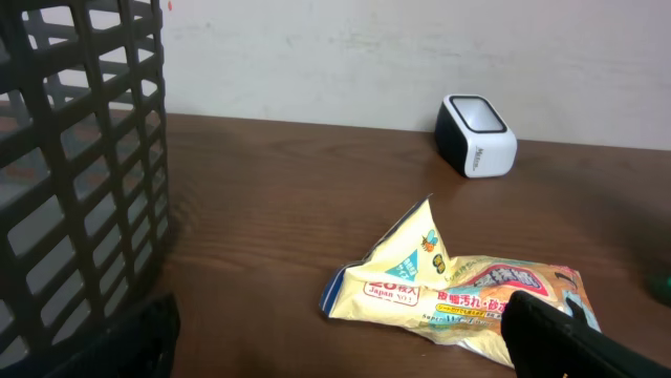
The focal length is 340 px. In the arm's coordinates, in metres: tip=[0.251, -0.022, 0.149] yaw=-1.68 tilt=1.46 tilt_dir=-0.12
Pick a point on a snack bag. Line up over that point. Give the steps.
Snack bag: at (413, 289)
Going straight down, the gripper lands: below the image
Gap right in the image ≈ 0.068 m
Gap up in the image ≈ 0.107 m
Image right, in the arm's axes = (cos(yaw), sin(yaw)) = (cos(-1.68), sin(-1.68)) = (-0.109, -0.994)
Image up, in the arm's axes = (-sin(yaw), cos(yaw)) = (0.994, -0.109)
Move = gap right × image right + gap up × image up = 0.068 × (-0.109, -0.994) + 0.107 × (0.994, -0.109) = (0.099, -0.079) m
New position = tip + move = (0.251, -0.022) + (0.099, -0.079) = (0.350, -0.101) m
Length of the move = √(0.099² + (-0.079)²) = 0.127 m
Lined up before moving (within 0.02 m)? 0.127 ≥ 0.02, so no
